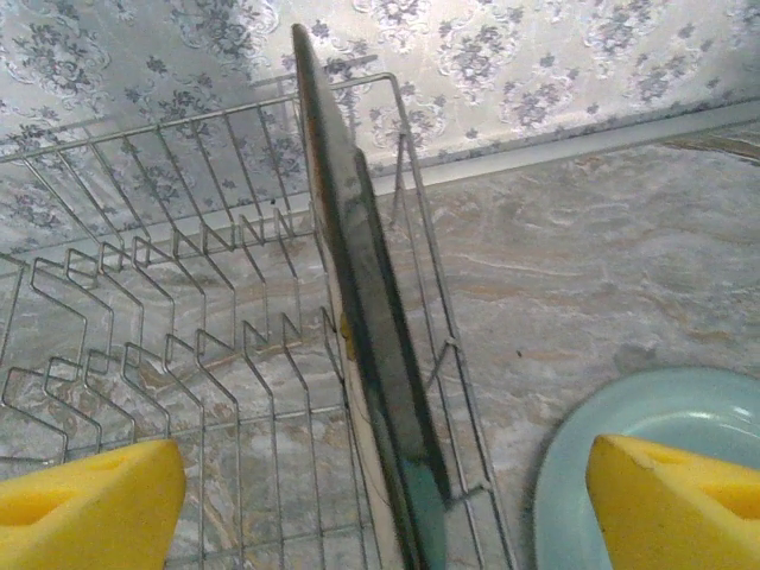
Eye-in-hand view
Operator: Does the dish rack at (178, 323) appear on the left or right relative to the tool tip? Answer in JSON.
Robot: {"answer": "left"}
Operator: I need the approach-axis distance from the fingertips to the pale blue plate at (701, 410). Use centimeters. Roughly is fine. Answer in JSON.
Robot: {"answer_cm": 17}
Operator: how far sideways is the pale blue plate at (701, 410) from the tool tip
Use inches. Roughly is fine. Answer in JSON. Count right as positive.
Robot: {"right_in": 8}
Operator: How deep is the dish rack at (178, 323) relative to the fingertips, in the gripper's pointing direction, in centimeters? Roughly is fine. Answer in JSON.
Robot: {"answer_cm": 27}
